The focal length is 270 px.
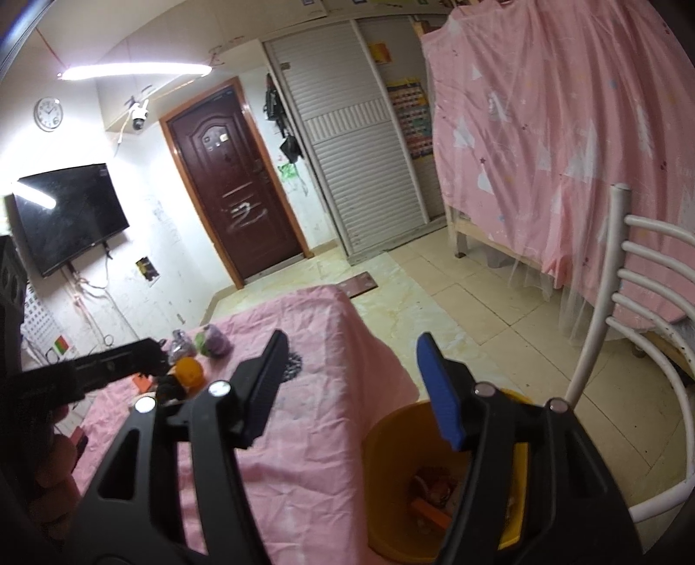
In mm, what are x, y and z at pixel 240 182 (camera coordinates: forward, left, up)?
(2435, 1129, 929)

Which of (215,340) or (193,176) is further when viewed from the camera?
(193,176)

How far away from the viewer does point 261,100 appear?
2.036 m

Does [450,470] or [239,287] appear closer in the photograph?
[450,470]

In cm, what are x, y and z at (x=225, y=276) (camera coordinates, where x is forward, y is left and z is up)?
(267.8, 136.9, -1.9)

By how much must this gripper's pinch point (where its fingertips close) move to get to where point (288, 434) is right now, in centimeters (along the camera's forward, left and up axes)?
(7.2, 5.7, -10.5)

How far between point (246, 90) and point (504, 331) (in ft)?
9.176

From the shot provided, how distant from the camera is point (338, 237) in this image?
2157mm

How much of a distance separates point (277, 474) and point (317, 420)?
0.063 metres

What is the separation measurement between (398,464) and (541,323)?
42.67 inches

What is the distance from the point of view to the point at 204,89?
184.0cm

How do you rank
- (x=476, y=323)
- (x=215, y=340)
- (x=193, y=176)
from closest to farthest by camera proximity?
(x=215, y=340)
(x=476, y=323)
(x=193, y=176)

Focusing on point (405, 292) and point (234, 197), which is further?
point (234, 197)

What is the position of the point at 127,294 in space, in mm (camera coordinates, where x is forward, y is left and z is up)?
(1303, 1486, -133)

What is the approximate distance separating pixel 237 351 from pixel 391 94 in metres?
2.199

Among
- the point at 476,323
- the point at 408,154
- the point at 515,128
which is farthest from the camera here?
the point at 408,154

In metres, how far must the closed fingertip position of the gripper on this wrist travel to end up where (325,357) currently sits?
0.159

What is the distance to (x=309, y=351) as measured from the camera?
0.294 meters

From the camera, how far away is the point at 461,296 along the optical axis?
1.429m

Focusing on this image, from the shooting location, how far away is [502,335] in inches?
42.36

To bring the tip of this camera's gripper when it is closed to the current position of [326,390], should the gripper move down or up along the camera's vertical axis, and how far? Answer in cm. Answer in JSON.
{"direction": "down", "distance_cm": 7.4}

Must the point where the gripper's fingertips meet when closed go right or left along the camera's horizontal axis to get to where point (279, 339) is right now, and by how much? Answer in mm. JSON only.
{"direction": "left", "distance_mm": 31}

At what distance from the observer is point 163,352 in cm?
35.9

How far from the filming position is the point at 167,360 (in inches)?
13.90

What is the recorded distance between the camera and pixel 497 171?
3.520 feet

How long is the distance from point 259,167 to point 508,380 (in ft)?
8.747

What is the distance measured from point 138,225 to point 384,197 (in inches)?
81.41
